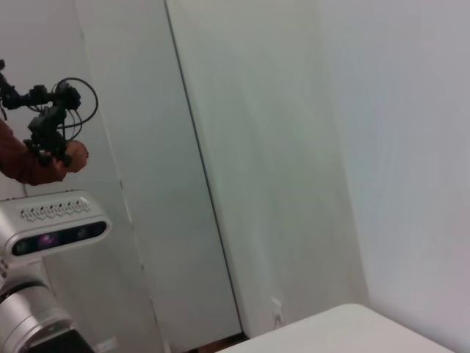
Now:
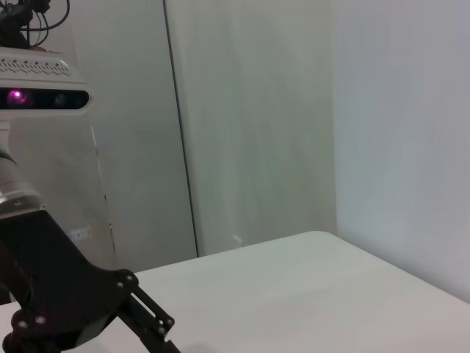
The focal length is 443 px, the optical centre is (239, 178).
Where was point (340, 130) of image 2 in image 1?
[353, 201]
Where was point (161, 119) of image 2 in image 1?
[190, 188]
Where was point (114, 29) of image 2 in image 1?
[140, 111]
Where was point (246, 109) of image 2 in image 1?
[268, 174]
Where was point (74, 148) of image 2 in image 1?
[111, 226]
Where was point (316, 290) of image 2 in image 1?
out of view
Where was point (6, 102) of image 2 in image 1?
[37, 246]
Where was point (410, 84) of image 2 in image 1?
[409, 159]
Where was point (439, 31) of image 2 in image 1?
[427, 113]
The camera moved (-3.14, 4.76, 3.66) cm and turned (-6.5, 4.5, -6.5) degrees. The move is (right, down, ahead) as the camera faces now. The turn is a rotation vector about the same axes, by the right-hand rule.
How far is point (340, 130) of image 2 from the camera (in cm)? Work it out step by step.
Same point in image 1: (353, 201)
Lens distortion: small
Corrected for the turn = (353, 201) rotated by (6.5, -4.5, 6.5) degrees = (316, 161)
Shift in y = 161 − 130 = 31 px
Pixels from centre = 161 − 178 = -17 px
Depth = (focal length × move down − pixels from centre × move ahead) / shift = (443 × 4.76 − (-17) × 3.66) / 31 = (2108.68 − (-62.22)) / 31 = 2170.9 / 31 = 70.0 cm
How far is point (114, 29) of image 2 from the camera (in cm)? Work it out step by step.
Same point in image 1: (140, 111)
Lens distortion: small
Corrected for the turn = (140, 111) rotated by (6.5, -4.5, 6.5) degrees = (111, 43)
Shift in y = 43 − 29 = 14 px
Pixels from centre = 43 − 178 = -135 px
Depth = (focal length × move down − pixels from centre × move ahead) / shift = (443 × 4.76 − (-135) × 3.66) / 14 = (2108.68 − (-494.1)) / 14 = 2602.78 / 14 = 185.9 cm
